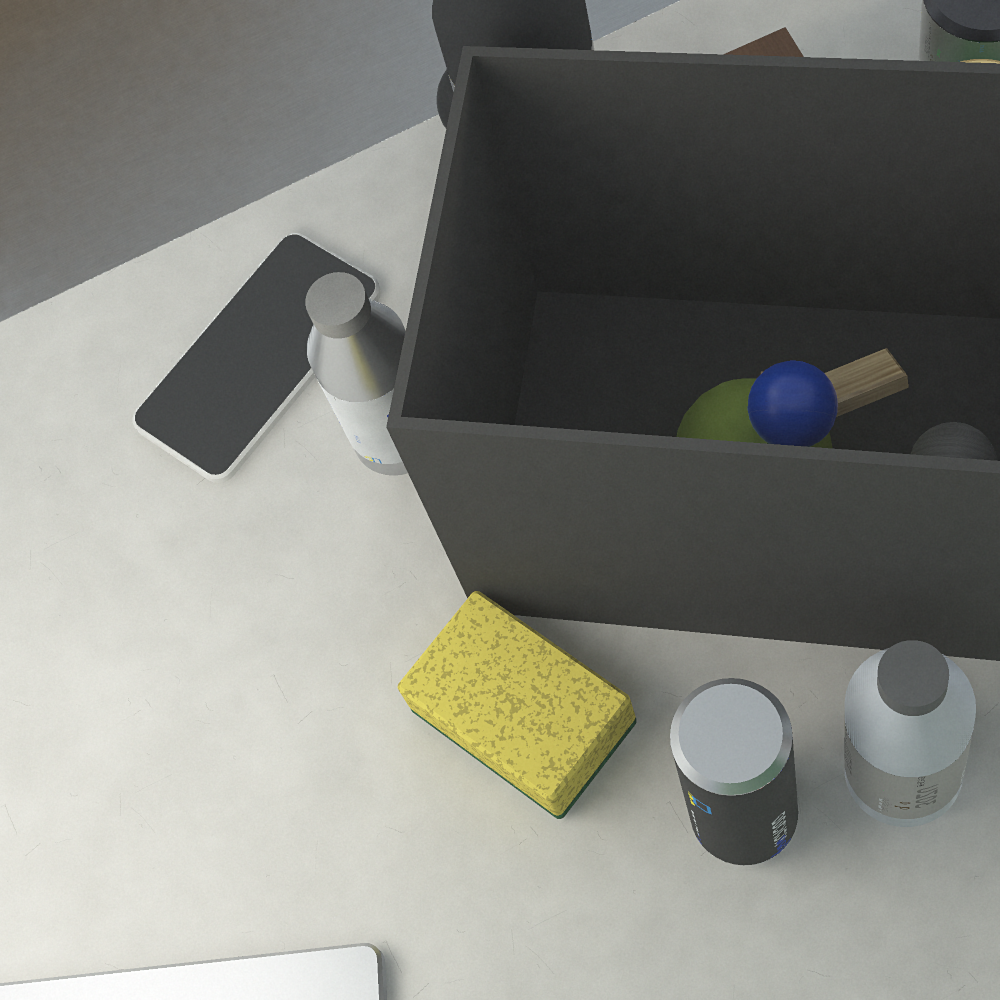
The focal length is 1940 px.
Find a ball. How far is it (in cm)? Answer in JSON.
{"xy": [792, 404], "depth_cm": 90.7}
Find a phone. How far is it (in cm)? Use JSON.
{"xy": [243, 364], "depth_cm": 110.5}
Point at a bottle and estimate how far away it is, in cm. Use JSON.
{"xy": [357, 364], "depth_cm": 96.7}
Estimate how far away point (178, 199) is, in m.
2.12
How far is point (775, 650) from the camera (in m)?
0.99
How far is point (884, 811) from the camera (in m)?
0.93
